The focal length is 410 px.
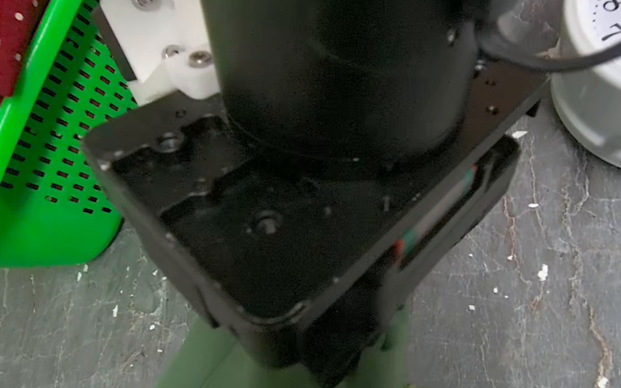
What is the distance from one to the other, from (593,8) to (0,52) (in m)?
0.261

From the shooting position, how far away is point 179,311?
24.9cm

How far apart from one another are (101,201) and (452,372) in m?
0.231

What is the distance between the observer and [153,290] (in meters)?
0.267

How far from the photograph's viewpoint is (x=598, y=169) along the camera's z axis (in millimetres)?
152

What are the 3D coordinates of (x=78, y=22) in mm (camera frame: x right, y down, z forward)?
(-125, -89, 247)

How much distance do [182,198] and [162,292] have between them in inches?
7.89

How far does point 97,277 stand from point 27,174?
0.085 metres

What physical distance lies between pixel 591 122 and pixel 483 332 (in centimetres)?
8.7

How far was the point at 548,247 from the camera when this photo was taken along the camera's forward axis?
153mm

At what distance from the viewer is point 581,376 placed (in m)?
0.135

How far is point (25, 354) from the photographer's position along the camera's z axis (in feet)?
1.028

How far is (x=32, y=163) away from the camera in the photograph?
0.798 ft

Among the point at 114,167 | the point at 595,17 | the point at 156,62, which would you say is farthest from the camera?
the point at 595,17

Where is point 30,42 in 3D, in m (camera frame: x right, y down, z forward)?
(-0.141, -0.073, 0.232)

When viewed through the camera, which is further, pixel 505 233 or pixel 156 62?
pixel 505 233

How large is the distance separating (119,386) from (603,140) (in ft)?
0.903

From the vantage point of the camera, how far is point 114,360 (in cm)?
26.5

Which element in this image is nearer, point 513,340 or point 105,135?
point 105,135

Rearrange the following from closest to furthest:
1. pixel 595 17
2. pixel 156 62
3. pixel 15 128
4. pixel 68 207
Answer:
pixel 156 62, pixel 595 17, pixel 15 128, pixel 68 207

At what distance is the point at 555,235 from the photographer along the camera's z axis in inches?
6.04

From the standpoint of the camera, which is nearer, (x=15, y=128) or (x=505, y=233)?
(x=505, y=233)

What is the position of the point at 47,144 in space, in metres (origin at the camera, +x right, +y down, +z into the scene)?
(-0.142, -0.026, 0.249)
